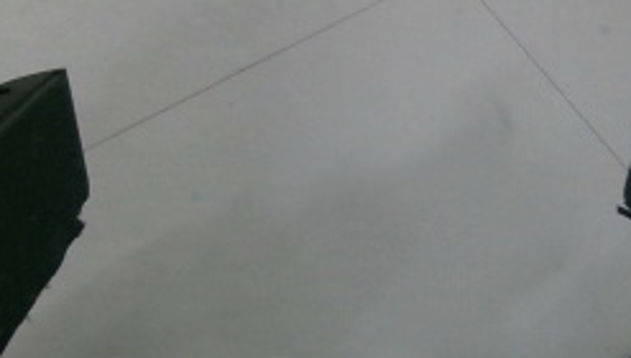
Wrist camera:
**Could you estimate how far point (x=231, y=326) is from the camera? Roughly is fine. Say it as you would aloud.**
one hundred twenty-four millimetres

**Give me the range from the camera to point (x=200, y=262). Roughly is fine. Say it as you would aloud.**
one hundred twenty-eight millimetres

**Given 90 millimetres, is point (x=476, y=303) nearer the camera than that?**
no

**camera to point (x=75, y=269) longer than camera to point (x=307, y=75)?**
no

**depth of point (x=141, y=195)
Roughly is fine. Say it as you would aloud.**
one hundred thirty-three millimetres

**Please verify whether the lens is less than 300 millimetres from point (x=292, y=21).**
yes

